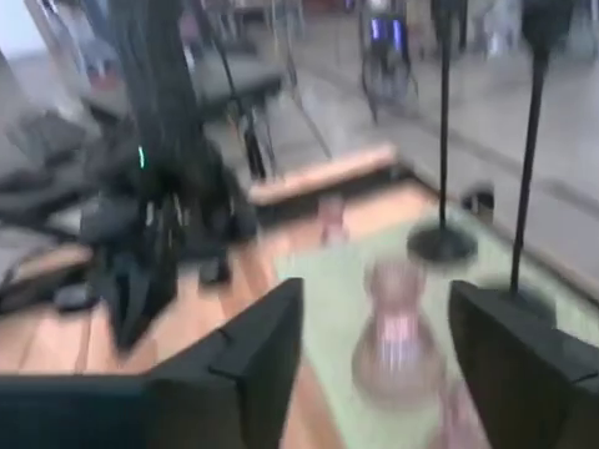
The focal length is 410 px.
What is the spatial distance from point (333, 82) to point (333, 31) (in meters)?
1.090

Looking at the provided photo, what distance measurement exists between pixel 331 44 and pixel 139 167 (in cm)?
477.1

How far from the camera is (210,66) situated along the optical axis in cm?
115.8

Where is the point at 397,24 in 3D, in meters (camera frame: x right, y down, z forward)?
(0.894, -1.822, 3.618)

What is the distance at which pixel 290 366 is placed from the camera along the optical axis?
9.0 cm

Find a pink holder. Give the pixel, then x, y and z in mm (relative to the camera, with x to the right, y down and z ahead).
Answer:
[399,327], at (65, 66, 254)

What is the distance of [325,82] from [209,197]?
391.6 cm

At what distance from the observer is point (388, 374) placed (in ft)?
0.871

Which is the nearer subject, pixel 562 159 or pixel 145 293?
pixel 145 293

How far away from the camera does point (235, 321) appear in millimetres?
80

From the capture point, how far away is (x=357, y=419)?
0.871 feet

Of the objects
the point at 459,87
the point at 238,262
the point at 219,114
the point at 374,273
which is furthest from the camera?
the point at 459,87

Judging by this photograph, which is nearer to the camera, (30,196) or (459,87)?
(30,196)

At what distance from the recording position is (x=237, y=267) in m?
0.654

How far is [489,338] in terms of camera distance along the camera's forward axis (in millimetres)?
78

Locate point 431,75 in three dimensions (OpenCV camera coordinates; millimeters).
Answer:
(1332, -1506, 3986)

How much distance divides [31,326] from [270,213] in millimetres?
391

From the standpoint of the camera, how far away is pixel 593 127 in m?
2.573
